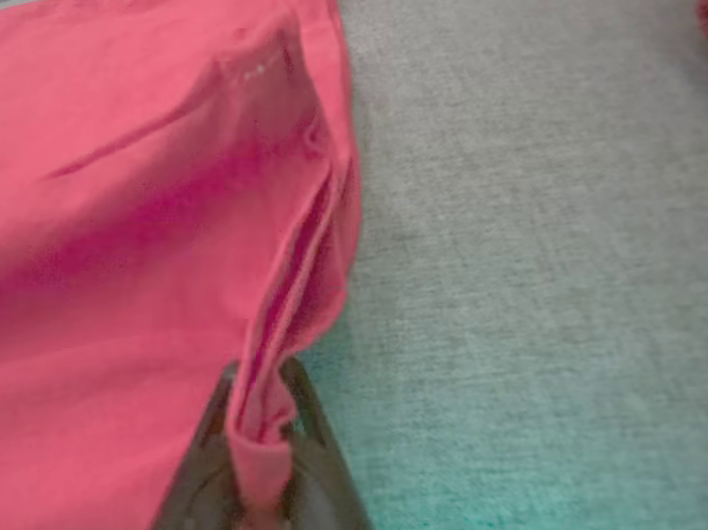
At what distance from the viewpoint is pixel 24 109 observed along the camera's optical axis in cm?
15.5

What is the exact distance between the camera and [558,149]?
0.14 meters

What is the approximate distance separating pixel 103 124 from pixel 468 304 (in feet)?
0.38

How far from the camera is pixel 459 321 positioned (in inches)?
4.20

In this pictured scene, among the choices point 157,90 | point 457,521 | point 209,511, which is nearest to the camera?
point 209,511

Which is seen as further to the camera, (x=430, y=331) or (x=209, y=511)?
(x=430, y=331)

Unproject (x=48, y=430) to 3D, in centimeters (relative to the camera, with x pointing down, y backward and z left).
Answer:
(3.3, -8.7, 6.1)

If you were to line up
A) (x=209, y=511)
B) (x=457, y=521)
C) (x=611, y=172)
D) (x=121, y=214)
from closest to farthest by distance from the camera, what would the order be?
(x=209, y=511) → (x=457, y=521) → (x=121, y=214) → (x=611, y=172)

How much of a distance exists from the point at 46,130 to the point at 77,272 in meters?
0.07

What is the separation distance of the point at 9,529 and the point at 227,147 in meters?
0.09

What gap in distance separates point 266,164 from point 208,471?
0.07m

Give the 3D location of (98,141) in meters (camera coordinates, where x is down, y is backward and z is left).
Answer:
(-0.037, -0.139, 0.074)

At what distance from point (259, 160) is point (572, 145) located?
0.254ft

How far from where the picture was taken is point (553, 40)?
0.17 m

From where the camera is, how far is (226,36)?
0.17 meters

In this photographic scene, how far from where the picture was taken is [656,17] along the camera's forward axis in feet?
0.56

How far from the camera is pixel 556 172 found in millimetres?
132

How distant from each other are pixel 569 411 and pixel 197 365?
0.07 m

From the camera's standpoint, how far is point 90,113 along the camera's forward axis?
0.15 metres

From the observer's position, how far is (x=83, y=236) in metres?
0.10

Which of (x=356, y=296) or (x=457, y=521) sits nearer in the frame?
(x=457, y=521)

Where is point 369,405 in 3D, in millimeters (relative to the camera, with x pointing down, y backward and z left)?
(27, -96, -3)

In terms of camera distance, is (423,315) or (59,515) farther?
(423,315)
